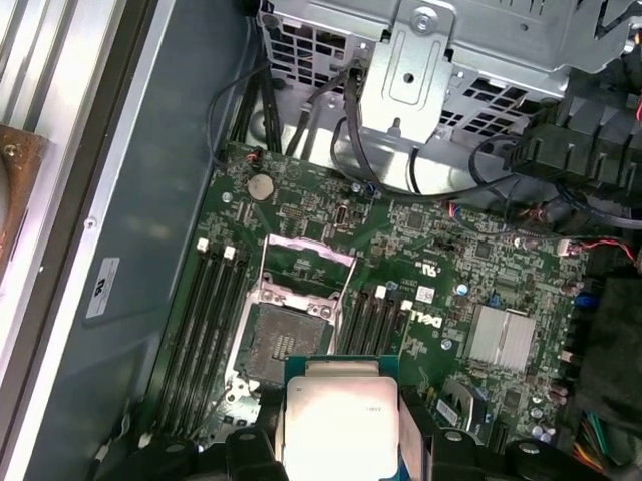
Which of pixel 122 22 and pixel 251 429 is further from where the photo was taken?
pixel 122 22

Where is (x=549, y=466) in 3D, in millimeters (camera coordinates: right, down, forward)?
(56, 54, 95)

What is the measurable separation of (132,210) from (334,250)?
0.512 feet

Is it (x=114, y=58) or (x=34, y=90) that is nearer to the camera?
(x=114, y=58)

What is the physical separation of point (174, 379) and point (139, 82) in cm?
22.1

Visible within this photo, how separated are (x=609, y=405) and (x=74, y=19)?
0.501 m

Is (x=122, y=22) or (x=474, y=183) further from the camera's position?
(x=474, y=183)

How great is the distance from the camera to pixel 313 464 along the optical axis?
0.146 m

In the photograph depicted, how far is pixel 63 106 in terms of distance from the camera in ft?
1.083

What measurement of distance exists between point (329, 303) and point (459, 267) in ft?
0.351

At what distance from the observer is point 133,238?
0.694ft

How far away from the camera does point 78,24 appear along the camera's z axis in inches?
13.17

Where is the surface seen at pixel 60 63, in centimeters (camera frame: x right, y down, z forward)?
(-21.8, -15.3, 33.2)

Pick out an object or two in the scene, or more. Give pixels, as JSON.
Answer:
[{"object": "cpu cover", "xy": [301, 245]}]

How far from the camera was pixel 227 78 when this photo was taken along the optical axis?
0.290 meters

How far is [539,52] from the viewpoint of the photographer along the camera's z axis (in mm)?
237

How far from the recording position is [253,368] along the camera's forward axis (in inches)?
11.82

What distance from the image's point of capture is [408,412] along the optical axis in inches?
5.31
